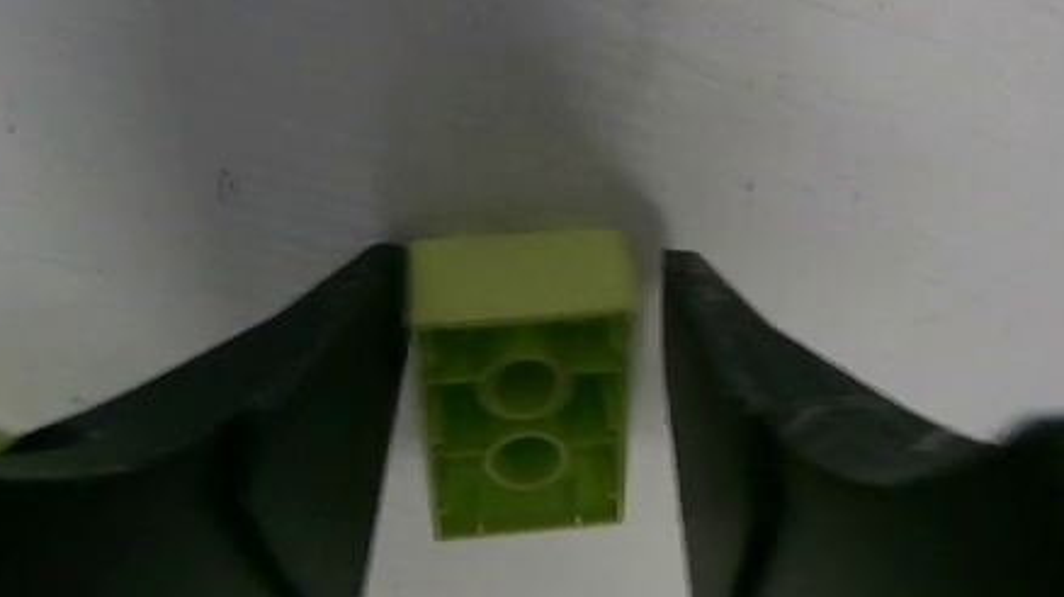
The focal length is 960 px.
Query: need width of the lime green lego seen at (521, 316)
Answer in mm. Roughly is fine. Don't use digits.
Result: thirty-one millimetres
Query: Looking at this photo, what's the depth of the lime green lego seen at (521, 316) (mm)? Roughly is fine. Don't use digits.
Result: one hundred thirty-three millimetres
